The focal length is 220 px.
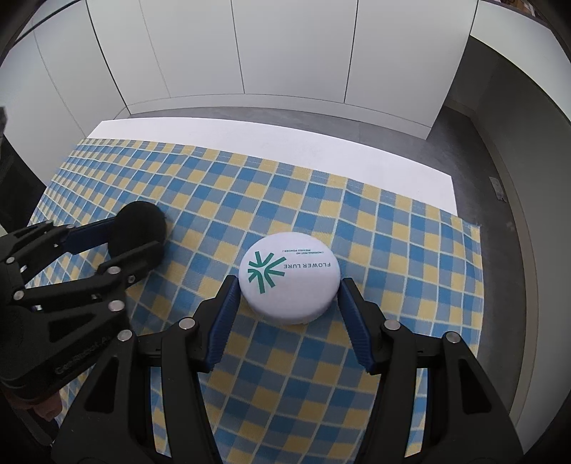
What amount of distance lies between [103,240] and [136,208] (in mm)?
40

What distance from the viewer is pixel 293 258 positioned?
11.6cm

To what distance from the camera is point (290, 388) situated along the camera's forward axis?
0.10 m

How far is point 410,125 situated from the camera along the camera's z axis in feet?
2.74

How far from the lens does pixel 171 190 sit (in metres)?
0.17

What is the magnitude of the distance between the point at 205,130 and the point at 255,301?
7.39 inches

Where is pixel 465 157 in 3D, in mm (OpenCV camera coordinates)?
(961, -362, 841)

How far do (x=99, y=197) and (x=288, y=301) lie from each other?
0.23 metres

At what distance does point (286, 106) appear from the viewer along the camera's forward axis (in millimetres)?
938

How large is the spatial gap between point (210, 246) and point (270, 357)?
0.08 metres

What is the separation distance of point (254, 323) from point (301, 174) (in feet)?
0.39

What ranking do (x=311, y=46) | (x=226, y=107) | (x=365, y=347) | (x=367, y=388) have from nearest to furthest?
(x=365, y=347) → (x=367, y=388) → (x=311, y=46) → (x=226, y=107)

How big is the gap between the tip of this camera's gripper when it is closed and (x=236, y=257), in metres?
0.04

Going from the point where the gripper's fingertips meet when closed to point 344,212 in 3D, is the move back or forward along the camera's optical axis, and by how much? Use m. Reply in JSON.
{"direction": "forward", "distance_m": 0.028}

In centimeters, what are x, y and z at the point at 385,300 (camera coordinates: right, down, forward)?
(6.5, 4.9, 12.7)

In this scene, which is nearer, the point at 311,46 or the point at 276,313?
the point at 276,313

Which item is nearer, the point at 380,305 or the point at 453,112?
the point at 380,305

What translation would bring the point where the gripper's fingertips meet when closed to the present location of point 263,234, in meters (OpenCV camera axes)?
(-0.017, -0.030, 0.022)

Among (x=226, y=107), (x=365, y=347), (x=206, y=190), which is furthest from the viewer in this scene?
(x=226, y=107)

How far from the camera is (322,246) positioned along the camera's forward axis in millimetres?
121

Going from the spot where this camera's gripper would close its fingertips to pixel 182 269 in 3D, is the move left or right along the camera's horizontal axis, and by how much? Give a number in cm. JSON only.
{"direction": "left", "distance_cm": 7.4}

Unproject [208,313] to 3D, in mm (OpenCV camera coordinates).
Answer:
(-32, 36, 81)

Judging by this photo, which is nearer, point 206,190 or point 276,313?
point 276,313

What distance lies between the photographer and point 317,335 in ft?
0.39

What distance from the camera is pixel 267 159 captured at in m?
0.18

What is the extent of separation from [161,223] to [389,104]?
99.4cm

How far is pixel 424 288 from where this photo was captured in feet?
0.42
